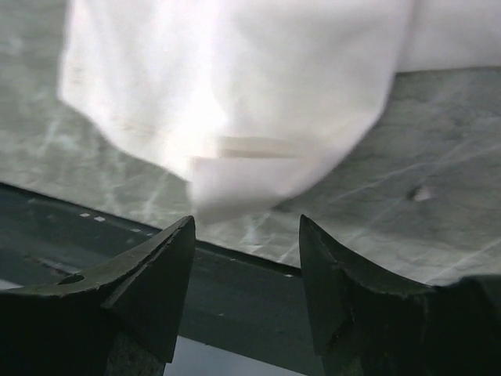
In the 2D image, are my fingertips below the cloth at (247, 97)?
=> yes
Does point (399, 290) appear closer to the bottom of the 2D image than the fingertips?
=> yes
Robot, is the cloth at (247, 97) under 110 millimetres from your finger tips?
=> yes
